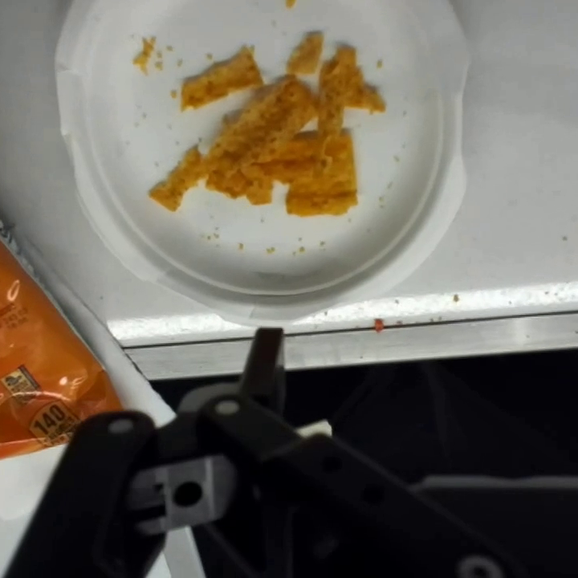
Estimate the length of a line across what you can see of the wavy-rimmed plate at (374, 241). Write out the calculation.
Actual span ~ 14.0 cm
Edge pixels: (73, 161), (461, 161)
Apparent span = 461 - 73 = 388 px
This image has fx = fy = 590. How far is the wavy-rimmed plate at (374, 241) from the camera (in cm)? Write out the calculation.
Distance from the camera = focal length * actual span / apparent span = 590 * 14.0 / 388 = 21.3 cm
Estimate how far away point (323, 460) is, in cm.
9.2
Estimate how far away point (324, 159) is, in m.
0.216
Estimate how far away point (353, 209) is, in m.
0.233
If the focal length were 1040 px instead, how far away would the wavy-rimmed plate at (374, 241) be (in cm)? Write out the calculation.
Distance from the camera = focal length * actual span / apparent span = 1040 * 14.0 / 388 = 37.5 cm
